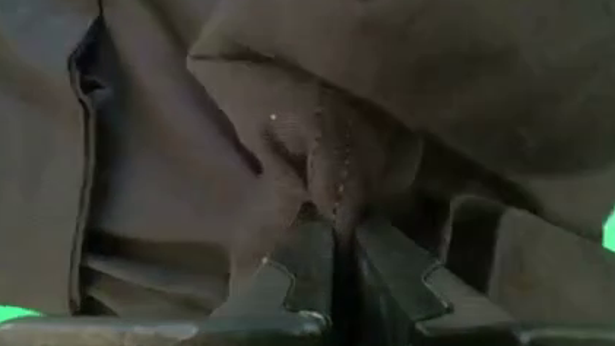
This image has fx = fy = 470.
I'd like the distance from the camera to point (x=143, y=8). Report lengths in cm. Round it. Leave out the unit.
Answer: 20
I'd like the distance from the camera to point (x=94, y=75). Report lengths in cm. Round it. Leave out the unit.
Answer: 20
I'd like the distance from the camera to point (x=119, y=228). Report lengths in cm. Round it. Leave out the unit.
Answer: 21
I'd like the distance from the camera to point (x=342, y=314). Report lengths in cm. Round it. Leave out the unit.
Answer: 9
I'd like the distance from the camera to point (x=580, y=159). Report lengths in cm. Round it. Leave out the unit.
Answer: 16
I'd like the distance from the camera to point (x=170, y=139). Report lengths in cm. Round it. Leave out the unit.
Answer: 20
